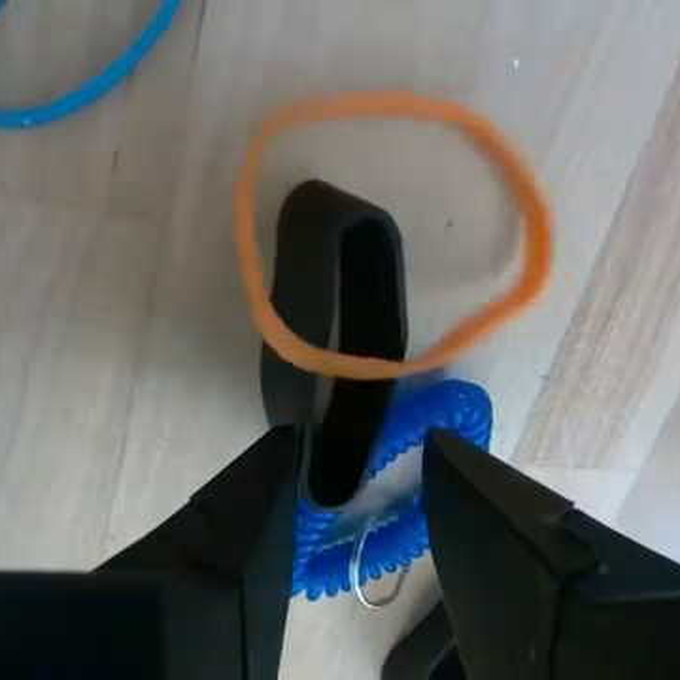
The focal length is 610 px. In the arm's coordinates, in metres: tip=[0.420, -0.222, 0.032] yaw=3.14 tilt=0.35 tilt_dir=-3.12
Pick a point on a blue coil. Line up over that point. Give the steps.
Blue coil: pixel (446, 405)
Spot straight below the gripper: (351, 448)
Error right in the picture: about 0.028 m
Error up in the picture: about -0.001 m
Picture right, in the arm's axes = (cos(yaw), sin(yaw)) = (cos(3.14), sin(3.14)) = (-1.000, 0.002)
Picture up, in the arm's axes = (-sin(yaw), cos(yaw)) = (-0.002, -1.000)
Move = error right * picture right + error up * picture up = 0.028 * (-1.000, 0.002) + (-0.001) * (-0.002, -1.000) = (-0.028, 0.001) m
Goal = tip + move = (0.420, -0.222) + (-0.028, 0.001) = (0.392, -0.221) m
Length of the move = sqrt((-0.028)^2 + 0.001^2) = 0.028 m
Lined up before moving (within 0.02 m)? 0.028 >= 0.02, so no
